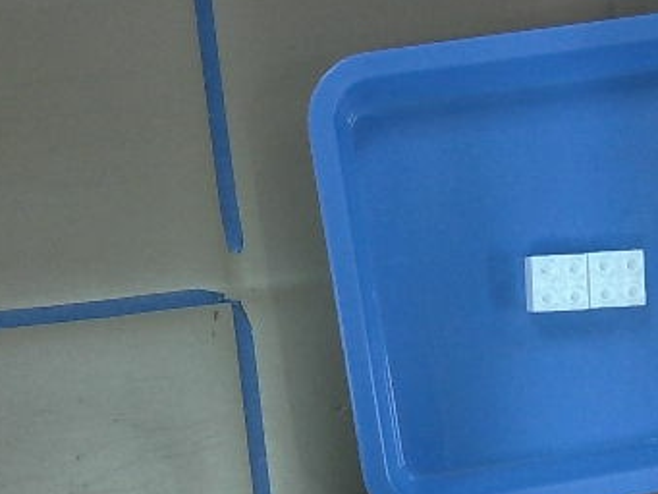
### Distance of pixel column 267, row 361 relative to pixel column 323, row 344? Answer in mm. Leave out the unit.
34

### depth from camera for pixel column 64, row 161
Answer in mm. Leave out the unit.
529

### Now find how far pixel column 64, row 161 is from pixel column 269, row 132. Answer in mm. Leave out the unit.
117

### Please report the distance between the lens and pixel column 323, row 344. Answer in mm. Leave out the unit.
522

### distance from camera to pixel column 512, row 327? Answer in mm. Leave out the unit.
521

